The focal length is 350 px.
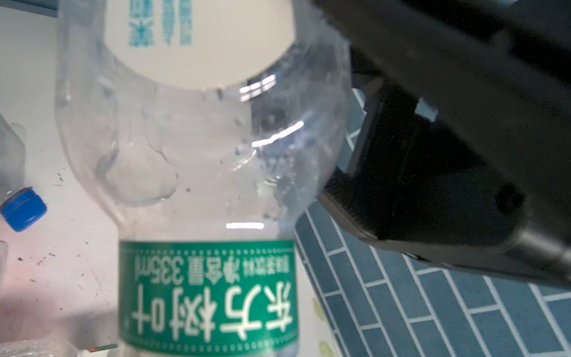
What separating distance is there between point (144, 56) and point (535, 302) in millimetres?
609

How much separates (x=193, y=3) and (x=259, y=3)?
0.013 metres

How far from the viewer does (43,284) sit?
10.40 inches

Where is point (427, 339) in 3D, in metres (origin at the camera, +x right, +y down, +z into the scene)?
(0.210, 0.234, 0.610)

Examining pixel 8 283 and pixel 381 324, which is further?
pixel 381 324

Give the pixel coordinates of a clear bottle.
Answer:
[194,159]

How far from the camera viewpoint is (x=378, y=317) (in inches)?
25.26

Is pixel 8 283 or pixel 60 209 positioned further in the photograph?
pixel 60 209

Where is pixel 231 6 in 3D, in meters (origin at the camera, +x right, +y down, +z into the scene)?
(-0.011, -0.031, 0.066)

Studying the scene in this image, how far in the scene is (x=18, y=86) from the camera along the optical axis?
0.305 metres

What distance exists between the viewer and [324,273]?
2.231ft

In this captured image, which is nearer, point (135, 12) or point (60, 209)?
point (135, 12)

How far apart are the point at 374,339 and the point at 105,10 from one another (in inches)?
26.64

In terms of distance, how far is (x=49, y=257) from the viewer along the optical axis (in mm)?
275

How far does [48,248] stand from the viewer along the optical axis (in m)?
0.278

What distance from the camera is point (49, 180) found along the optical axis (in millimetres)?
299

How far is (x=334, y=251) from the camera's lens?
26.23 inches

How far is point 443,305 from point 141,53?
2.035 ft
